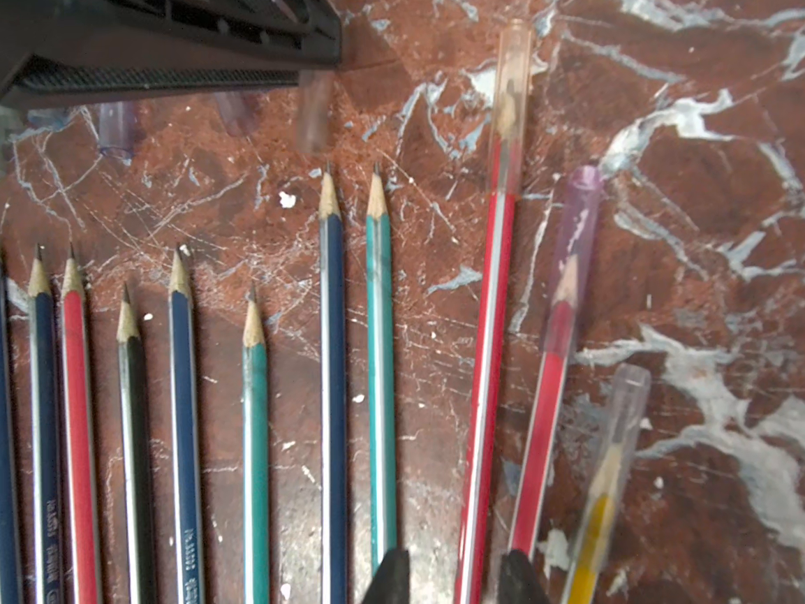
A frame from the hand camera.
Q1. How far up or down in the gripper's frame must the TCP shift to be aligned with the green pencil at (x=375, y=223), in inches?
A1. 1.7 in up.

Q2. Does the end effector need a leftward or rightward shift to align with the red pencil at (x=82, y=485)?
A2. Left.

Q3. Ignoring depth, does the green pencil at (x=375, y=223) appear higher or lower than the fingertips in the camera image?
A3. Higher.

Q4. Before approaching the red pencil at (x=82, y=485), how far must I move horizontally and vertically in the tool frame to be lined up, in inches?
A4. 5.0 in left; 1.4 in down.

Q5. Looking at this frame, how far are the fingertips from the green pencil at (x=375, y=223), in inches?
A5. 3.6 in.

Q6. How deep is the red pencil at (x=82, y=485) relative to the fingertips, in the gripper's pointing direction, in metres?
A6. 0.053 m.

